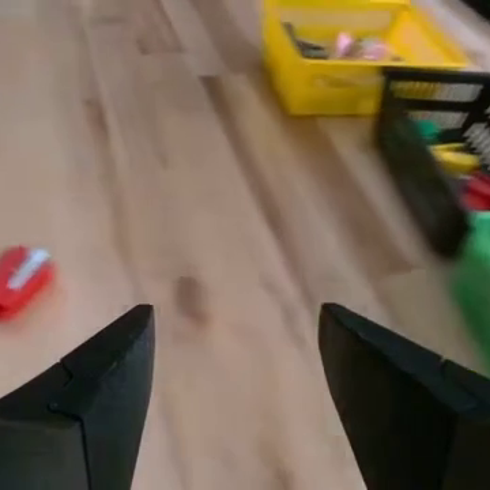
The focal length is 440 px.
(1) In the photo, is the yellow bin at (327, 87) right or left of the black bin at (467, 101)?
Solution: left
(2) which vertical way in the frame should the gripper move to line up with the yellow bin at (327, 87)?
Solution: up
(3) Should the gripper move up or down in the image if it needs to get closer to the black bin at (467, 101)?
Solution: up
